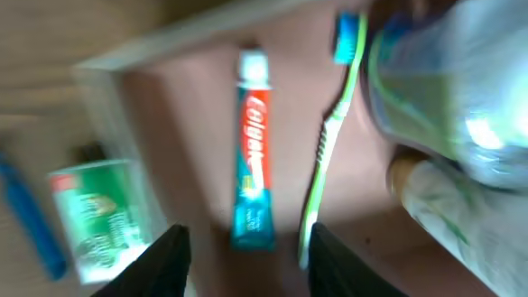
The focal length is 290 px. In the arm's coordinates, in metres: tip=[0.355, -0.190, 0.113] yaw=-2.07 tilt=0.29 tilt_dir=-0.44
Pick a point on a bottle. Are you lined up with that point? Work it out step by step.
Bottle: at (438, 80)
Where the gripper would land: (242, 158)
Gap right in the picture ≈ 0.079 m
Gap up in the picture ≈ 0.052 m
Picture right, in the arm's axes = (cos(yaw), sin(yaw)) = (cos(-2.07), sin(-2.07)) = (-0.479, -0.878)
Picture up, in the arm's axes = (-sin(yaw), cos(yaw)) = (0.878, -0.479)
Move = gap right × picture right + gap up × picture up = 0.079 × (-0.479, -0.878) + 0.052 × (0.878, -0.479) = (0.008, -0.094) m
Target = tip + move = (0.355, -0.190) + (0.008, -0.094) = (0.363, -0.284) m
Length of the move = √(0.008² + (-0.094)²) = 0.094 m
Lined up (within 0.02 m)? 0.094 ≥ 0.02, so no
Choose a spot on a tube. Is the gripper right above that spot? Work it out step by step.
Tube: at (253, 165)
Where the gripper would land: (242, 158)
Gap right in the picture ≈ 0.008 m
Gap up in the picture ≈ -0.006 m
Picture right, in the arm's axes = (cos(yaw), sin(yaw)) = (cos(-2.07), sin(-2.07)) = (-0.479, -0.878)
Picture up, in the arm's axes = (-sin(yaw), cos(yaw)) = (0.878, -0.479)
Move = gap right × picture right + gap up × picture up = 0.008 × (-0.479, -0.878) + (-0.006) × (0.878, -0.479) = (-0.009, -0.004) m
Target = tip + move = (0.355, -0.190) + (-0.009, -0.004) = (0.346, -0.194) m
Length of the move = √((-0.009)² + (-0.004)²) = 0.010 m
Lined up (within 0.02 m)? 0.010 < 0.02, so yes
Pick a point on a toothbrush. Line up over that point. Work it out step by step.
Toothbrush: at (328, 156)
Where the gripper would land: (242, 158)
Gap right in the picture ≈ 0.064 m
Gap up in the picture ≈ -0.002 m
Picture right, in the arm's axes = (cos(yaw), sin(yaw)) = (cos(-2.07), sin(-2.07)) = (-0.479, -0.878)
Picture up, in the arm's axes = (-sin(yaw), cos(yaw)) = (0.878, -0.479)
Move = gap right × picture right + gap up × picture up = 0.064 × (-0.479, -0.878) + (-0.002) × (0.878, -0.479) = (-0.032, -0.055) m
Target = tip + move = (0.355, -0.190) + (-0.032, -0.055) = (0.323, -0.245) m
Length of the move = √((-0.032)² + (-0.055)²) = 0.064 m
Lined up already (within 0.02 m)? 0.064 ≥ 0.02, so no
